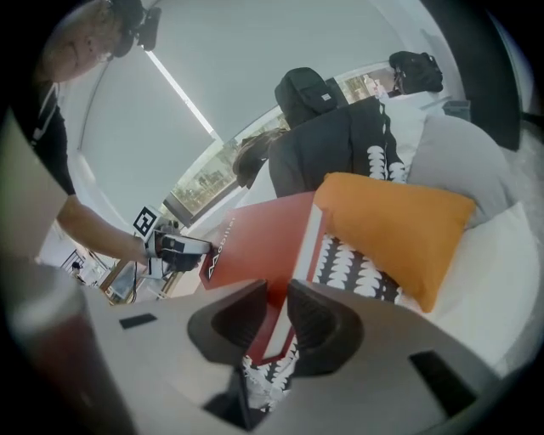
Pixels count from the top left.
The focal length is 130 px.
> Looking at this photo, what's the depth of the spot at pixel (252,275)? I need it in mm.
134 mm
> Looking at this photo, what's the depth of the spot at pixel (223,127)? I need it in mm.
710 mm
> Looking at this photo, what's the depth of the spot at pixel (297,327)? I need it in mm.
85 mm
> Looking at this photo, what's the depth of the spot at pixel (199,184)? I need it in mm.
1093 mm
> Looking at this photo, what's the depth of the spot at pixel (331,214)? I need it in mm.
266 mm
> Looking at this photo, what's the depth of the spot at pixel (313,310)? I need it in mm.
71 mm
